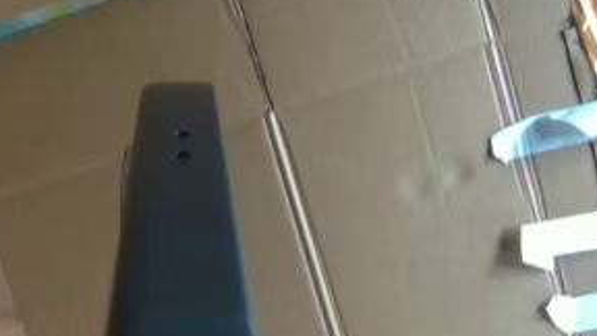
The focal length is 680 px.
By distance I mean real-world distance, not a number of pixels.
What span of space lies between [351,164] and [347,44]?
162 mm

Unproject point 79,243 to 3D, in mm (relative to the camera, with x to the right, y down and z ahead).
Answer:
(-315, 109, 931)

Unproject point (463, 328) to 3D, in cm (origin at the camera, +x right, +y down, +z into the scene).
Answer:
(22.1, 22.3, 97.2)

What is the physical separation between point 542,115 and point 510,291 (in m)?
0.241

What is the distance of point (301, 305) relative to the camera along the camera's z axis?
0.954 metres

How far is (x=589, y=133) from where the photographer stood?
0.967 meters

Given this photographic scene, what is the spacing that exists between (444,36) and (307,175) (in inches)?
10.10

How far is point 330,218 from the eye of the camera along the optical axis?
0.949 metres

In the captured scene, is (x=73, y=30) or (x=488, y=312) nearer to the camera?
(x=73, y=30)

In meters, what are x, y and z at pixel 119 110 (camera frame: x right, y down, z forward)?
(-0.251, -0.080, 0.918)

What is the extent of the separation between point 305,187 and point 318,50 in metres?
0.186

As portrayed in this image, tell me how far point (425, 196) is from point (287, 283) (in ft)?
0.732

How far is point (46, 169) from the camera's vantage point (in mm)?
918

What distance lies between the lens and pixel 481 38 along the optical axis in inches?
37.41

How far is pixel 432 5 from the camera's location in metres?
0.941

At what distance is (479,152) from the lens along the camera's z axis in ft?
3.150

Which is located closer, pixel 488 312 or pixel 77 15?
pixel 77 15

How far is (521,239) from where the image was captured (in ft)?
3.184

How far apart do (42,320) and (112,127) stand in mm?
306

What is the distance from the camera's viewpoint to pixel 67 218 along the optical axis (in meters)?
0.927
